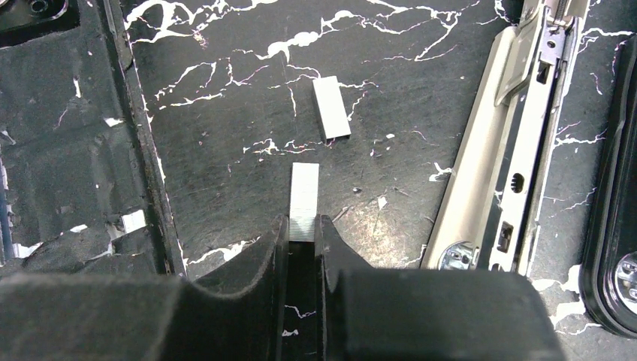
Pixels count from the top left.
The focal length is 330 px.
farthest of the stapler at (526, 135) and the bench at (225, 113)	The bench.
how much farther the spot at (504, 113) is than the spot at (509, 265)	34 mm.
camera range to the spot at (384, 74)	173 mm.
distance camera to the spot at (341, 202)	157 mm.
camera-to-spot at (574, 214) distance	159 mm.
